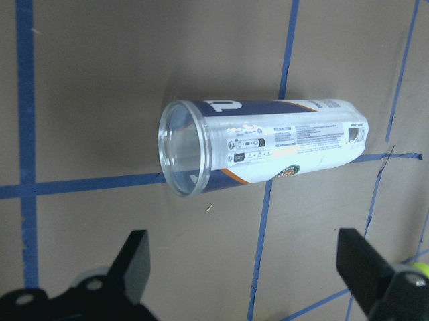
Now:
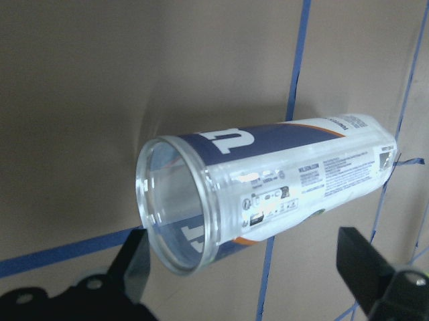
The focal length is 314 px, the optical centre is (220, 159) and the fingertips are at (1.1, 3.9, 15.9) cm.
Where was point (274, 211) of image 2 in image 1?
[252, 155]
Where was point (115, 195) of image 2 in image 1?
[144, 144]
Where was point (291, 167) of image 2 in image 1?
[267, 126]
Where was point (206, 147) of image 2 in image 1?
[206, 107]
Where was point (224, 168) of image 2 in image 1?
[216, 120]
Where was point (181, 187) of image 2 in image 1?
[191, 141]
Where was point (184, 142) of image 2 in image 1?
[192, 104]
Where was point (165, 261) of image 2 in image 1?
[173, 188]
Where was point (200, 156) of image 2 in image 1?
[200, 112]
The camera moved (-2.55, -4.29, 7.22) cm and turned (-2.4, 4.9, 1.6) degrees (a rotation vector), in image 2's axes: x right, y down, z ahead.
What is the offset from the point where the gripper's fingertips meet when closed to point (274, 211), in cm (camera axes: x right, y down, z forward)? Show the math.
Same point in image 1: (252, 155)
Lens distortion: small
Corrected for the turn = (252, 155) rotated by (2.4, -4.9, -1.6) degrees = (225, 141)
Parallax in y = 141 - 211 = -70 px
Pixels from centre = 141 - 159 = -18 px
Depth = (focal length * move down - pixels from centre * move ahead) / parallax = (314 * (-4.29) - (-18) * 7.22) / (-70) = (-1347.06 - (-129.96)) / (-70) = -1217.1 / (-70) = 17.4 cm
Right of the camera = (x - centre x) * depth / focal length = (274 - 220) * 17.4 / 314 = 3.0 cm
Down from the camera = (y - centre y) * depth / focal length = (211 - 159) * 17.4 / 314 = 2.9 cm
From the fingertips = (right, down, depth) - fingertips = (3.0, 2.9, 17.4) - (1.1, 3.9, 15.9) = (1.9, -1.0, 1.5) cm
Between the fingers? no
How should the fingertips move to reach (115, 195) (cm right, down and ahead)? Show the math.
Same point in image 1: (144, 144)
Lens distortion: small
Corrected for the turn = (144, 144) rotated by (2.4, -4.9, -1.6) degrees = (114, 133)
Parallax in y = 133 - 195 = -62 px
Pixels from centre = 133 - 159 = -26 px
Depth = (focal length * move down - pixels from centre * move ahead) / parallax = (314 * (-4.29) - (-26) * 7.22) / (-62) = (-1347.06 - (-187.72)) / (-62) = -1159.34 / (-62) = 18.7 cm
Right of the camera = (x - centre x) * depth / focal length = (115 - 220) * 18.7 / 314 = -6.3 cm
Down from the camera = (y - centre y) * depth / focal length = (195 - 159) * 18.7 / 314 = 2.1 cm
From the fingertips = (right, down, depth) - fingertips = (-6.3, 2.1, 18.7) - (1.1, 3.9, 15.9) = (-7.4, -1.8, 2.8) cm
Between the fingers? no
